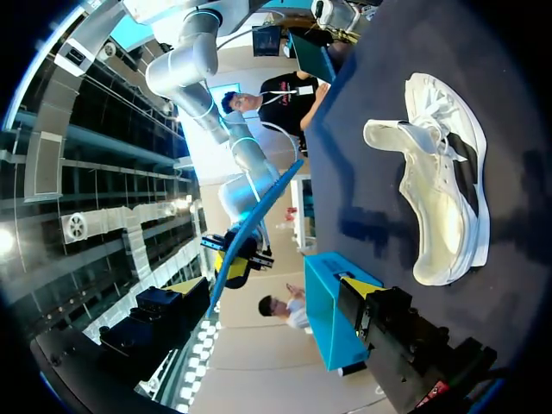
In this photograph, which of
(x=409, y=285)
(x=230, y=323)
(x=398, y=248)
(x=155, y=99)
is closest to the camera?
(x=409, y=285)

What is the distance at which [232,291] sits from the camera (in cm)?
257.9

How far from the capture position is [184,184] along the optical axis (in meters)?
5.963

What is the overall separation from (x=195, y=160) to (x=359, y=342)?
215.4 centimetres

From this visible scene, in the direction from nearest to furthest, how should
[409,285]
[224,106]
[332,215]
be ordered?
[409,285] → [332,215] → [224,106]

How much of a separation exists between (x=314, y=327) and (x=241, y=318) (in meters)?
2.014

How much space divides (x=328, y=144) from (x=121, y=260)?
15.671 feet

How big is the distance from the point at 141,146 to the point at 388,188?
214.82 inches

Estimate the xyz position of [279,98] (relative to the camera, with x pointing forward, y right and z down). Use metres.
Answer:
(1.177, 0.040, -0.837)

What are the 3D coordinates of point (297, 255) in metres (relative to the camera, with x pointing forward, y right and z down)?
(2.689, 0.342, 0.675)

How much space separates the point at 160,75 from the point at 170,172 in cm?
606.5

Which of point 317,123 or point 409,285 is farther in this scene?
point 317,123

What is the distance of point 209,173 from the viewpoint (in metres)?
2.104

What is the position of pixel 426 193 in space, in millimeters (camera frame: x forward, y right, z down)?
(175, 197, -23)

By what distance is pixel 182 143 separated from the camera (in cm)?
539.9

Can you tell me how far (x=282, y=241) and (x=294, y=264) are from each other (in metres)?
0.452

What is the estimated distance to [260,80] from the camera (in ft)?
6.545

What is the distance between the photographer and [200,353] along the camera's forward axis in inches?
152.13

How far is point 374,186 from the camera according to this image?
410 millimetres

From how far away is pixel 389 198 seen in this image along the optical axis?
0.353 meters

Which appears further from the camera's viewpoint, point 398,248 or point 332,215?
point 332,215

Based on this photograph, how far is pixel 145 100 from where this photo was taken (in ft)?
11.373

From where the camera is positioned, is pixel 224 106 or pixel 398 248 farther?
pixel 224 106
